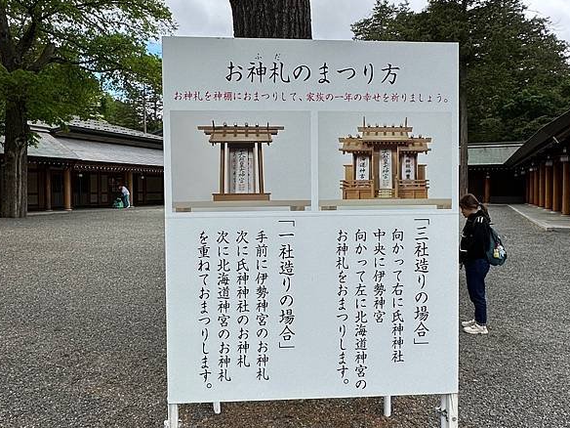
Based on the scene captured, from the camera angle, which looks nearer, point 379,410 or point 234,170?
point 234,170

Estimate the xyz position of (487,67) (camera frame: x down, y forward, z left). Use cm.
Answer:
(-622, 2124, -863)

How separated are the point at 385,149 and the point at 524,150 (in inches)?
687

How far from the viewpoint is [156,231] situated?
12.6 m

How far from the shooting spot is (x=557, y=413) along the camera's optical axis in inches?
105

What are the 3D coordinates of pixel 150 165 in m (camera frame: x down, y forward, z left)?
(-2.36, 24.31, 6.55)

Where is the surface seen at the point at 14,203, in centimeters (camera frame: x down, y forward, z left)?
(-33, 1618, 880)

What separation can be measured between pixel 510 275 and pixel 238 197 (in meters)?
5.47

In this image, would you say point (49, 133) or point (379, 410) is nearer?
point (379, 410)

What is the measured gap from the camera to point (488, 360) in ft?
11.4

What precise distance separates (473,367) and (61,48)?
16.4 meters

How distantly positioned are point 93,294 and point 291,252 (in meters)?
4.03

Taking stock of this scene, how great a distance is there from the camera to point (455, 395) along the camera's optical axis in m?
2.38

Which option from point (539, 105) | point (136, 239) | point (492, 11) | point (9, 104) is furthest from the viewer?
point (539, 105)

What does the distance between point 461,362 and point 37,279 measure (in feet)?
17.4

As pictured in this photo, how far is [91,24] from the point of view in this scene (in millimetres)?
16213

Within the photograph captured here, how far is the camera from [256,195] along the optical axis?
89.4 inches

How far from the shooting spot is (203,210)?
2234mm

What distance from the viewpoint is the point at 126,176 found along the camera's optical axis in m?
24.5

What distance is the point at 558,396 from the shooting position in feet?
9.42

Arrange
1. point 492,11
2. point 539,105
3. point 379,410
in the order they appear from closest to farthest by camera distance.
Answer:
1. point 379,410
2. point 492,11
3. point 539,105

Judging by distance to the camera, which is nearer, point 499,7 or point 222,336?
point 222,336

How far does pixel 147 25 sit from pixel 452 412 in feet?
55.8
